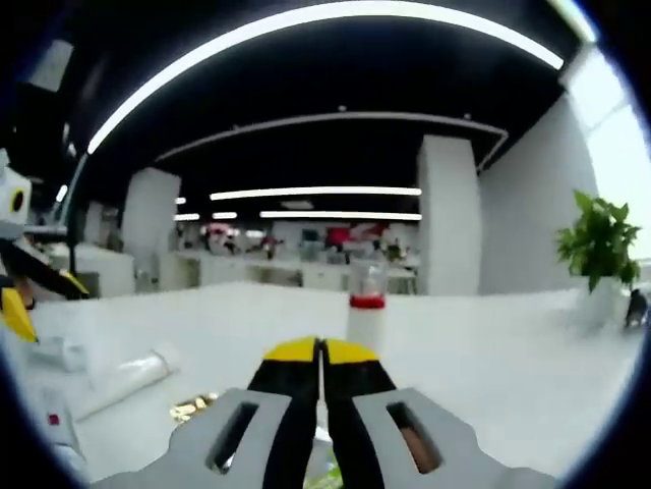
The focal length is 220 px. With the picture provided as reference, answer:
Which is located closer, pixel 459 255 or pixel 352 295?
pixel 352 295

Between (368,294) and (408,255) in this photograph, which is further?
(408,255)

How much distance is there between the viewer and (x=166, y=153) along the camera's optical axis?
3.079 m

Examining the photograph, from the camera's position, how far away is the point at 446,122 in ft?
7.023

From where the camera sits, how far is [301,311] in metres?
0.613

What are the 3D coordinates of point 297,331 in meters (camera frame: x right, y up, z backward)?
(-0.057, -0.191, -0.439)

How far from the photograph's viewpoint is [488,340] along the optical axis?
324mm

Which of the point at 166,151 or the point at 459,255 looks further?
the point at 166,151

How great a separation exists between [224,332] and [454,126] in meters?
3.222

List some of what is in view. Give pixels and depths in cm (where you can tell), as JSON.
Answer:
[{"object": "tube", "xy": [122, 382]}, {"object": "bottle", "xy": [365, 317], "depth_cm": 19.7}]

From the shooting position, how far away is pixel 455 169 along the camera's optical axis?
2.339m

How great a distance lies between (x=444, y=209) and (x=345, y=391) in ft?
9.151

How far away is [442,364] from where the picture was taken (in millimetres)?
273

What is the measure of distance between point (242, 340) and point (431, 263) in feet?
8.195

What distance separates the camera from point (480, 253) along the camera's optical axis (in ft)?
7.232

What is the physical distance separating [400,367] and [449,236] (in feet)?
8.243

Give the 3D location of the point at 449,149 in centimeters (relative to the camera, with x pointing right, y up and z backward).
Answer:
(169.6, 127.1, -236.7)

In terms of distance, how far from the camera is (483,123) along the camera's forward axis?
189.9 cm
